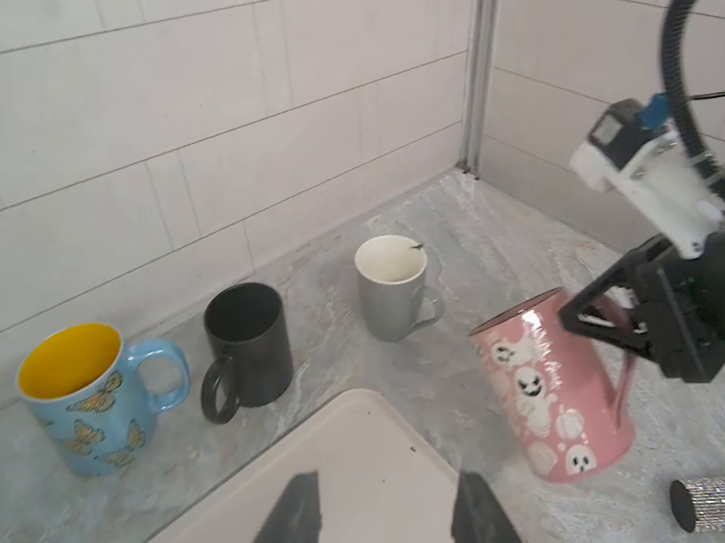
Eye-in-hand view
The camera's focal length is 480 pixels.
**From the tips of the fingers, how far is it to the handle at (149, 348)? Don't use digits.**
seventeen inches

